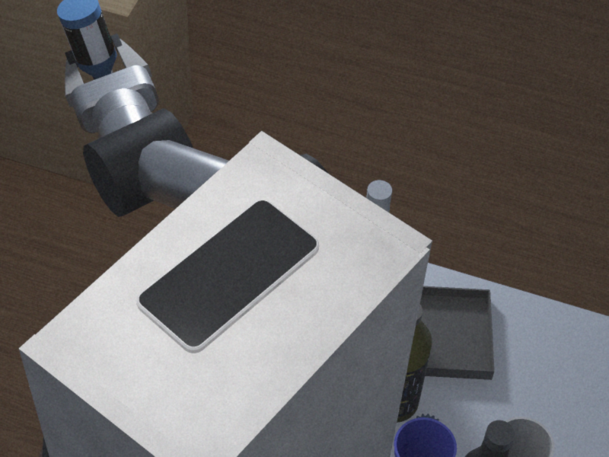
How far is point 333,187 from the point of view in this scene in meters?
1.109

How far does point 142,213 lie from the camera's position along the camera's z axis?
2.966 m

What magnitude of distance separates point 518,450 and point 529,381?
11.9cm

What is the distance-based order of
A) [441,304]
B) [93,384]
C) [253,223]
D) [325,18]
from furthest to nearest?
1. [325,18]
2. [441,304]
3. [253,223]
4. [93,384]

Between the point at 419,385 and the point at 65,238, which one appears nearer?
the point at 419,385

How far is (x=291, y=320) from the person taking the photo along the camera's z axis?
102.6cm

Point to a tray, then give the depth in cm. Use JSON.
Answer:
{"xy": [459, 332], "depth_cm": 169.3}

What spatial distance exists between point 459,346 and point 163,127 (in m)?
0.484

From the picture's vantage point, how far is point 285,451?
3.443 feet

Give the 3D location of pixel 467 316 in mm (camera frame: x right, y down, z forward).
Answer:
(219, 118, 1709)

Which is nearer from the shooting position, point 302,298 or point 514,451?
point 302,298

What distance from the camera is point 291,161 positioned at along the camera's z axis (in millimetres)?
1125

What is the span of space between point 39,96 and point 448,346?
1444 millimetres

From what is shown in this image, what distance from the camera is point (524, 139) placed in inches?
123.77

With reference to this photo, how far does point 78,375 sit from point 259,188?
0.234 meters

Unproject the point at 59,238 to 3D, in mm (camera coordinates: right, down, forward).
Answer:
(-563, 24, 2915)

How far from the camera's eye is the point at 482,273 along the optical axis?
289.8cm

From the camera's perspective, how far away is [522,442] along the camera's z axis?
1.548 metres
